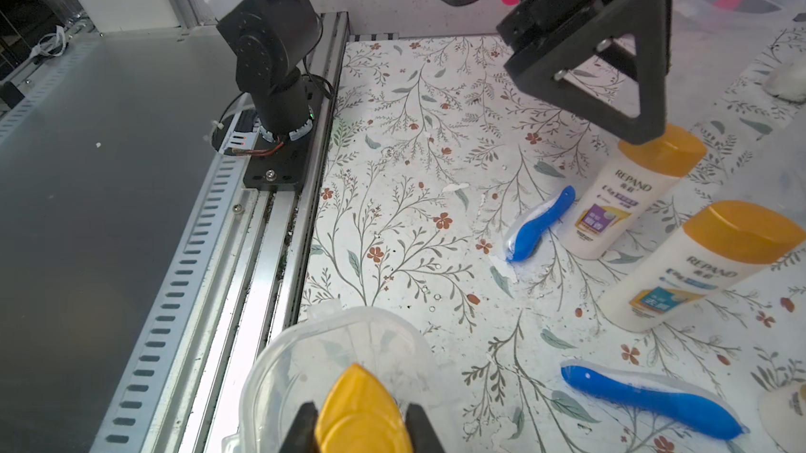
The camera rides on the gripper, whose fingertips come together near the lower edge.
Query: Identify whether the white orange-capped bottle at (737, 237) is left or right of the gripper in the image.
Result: right
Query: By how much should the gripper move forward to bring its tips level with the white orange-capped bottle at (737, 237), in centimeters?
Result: 9.1
